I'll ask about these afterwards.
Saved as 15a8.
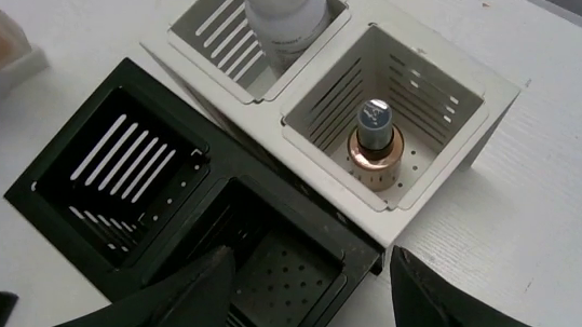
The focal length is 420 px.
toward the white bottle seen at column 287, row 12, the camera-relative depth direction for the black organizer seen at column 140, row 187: closer
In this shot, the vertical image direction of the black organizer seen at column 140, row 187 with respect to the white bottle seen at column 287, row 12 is down.
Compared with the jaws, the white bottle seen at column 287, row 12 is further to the left in the image.
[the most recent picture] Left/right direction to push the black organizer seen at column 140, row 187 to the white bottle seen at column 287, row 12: right.
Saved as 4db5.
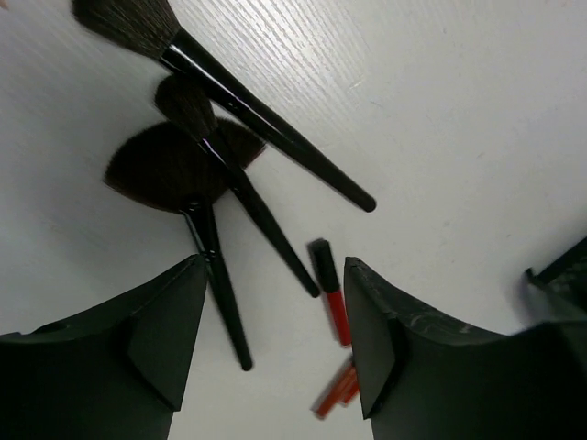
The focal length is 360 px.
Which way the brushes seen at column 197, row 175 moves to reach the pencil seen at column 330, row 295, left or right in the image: right.
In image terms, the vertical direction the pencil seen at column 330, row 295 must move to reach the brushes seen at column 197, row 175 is up.
